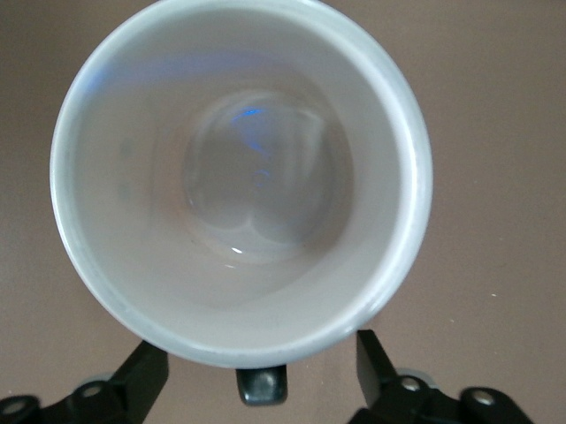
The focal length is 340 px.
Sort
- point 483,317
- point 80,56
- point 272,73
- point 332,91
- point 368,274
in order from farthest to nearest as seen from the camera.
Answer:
1. point 483,317
2. point 80,56
3. point 272,73
4. point 332,91
5. point 368,274

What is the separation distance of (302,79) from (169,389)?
0.169m

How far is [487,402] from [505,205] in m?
0.114

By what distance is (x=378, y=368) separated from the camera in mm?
118

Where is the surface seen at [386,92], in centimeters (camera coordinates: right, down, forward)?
(2.5, -3.0, 8.5)

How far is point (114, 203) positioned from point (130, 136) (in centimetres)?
2.3

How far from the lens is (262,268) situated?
0.164 meters

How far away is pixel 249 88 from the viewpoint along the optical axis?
6.35 inches

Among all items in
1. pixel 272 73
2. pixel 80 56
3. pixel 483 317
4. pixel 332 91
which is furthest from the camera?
pixel 483 317

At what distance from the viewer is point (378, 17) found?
0.163 meters

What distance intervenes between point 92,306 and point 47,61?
12.2 centimetres

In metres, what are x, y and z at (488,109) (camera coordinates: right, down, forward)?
(0.101, -0.052, 0.169)

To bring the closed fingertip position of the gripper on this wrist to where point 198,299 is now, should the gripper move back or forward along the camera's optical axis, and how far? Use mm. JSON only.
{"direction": "back", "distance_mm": 58}

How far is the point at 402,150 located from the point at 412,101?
12 millimetres

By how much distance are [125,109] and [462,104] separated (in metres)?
0.153

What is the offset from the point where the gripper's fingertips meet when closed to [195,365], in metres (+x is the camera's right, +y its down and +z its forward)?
(-0.037, 0.021, 0.017)

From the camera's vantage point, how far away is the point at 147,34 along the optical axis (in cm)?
8.4

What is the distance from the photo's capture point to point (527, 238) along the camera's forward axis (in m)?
0.178

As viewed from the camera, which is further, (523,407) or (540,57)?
(523,407)

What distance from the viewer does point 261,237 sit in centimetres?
17.1

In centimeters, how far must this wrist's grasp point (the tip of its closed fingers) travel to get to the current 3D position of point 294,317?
7.2

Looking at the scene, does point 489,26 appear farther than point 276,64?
Yes

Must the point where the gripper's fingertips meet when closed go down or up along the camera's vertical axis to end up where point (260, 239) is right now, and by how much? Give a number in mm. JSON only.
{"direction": "up", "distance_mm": 47}

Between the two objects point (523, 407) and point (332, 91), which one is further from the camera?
point (523, 407)

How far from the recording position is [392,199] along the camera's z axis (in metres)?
0.095

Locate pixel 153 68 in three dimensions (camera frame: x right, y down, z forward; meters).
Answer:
(-0.038, -0.042, 0.097)

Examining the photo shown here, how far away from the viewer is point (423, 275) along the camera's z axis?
0.178 meters
